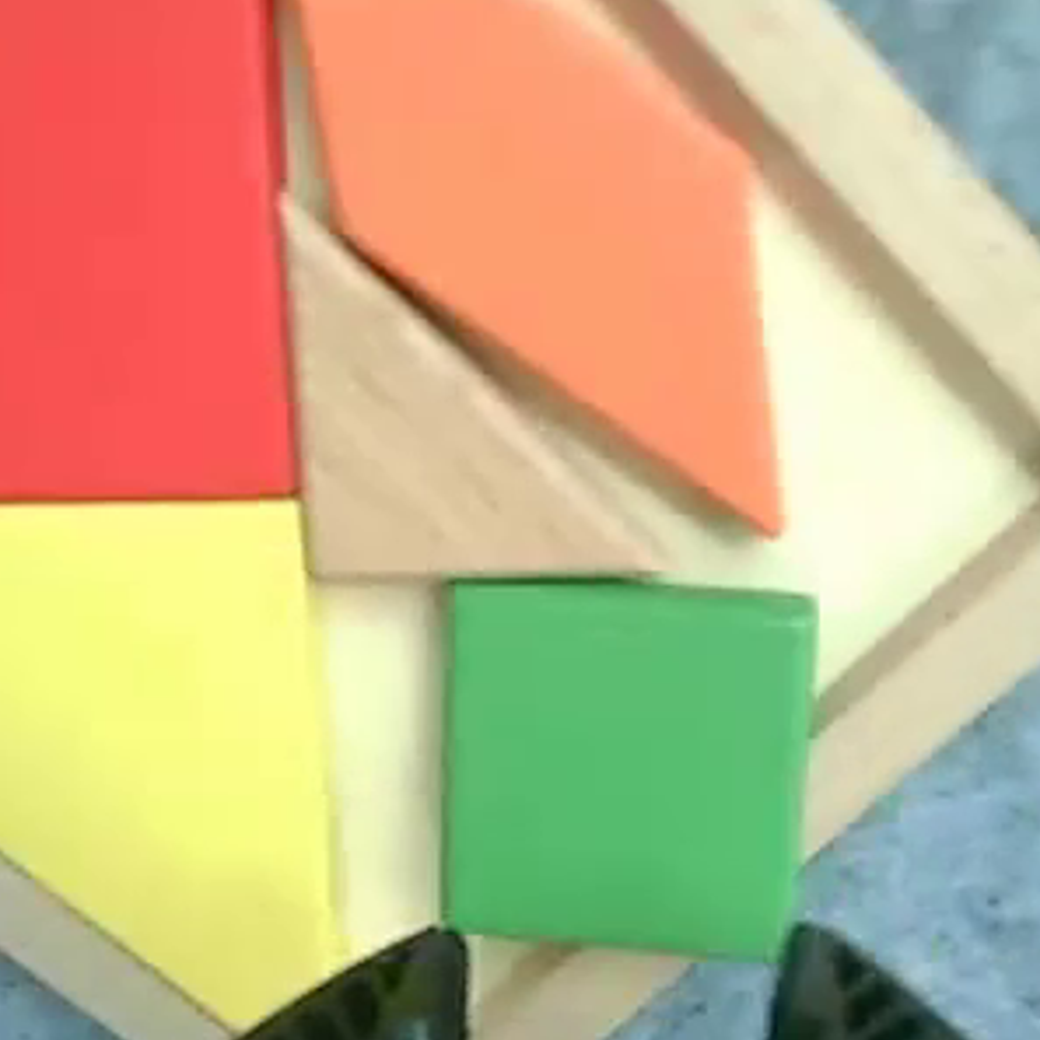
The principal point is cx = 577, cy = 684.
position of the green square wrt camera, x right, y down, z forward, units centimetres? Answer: (0.4, 0.3, 15.1)
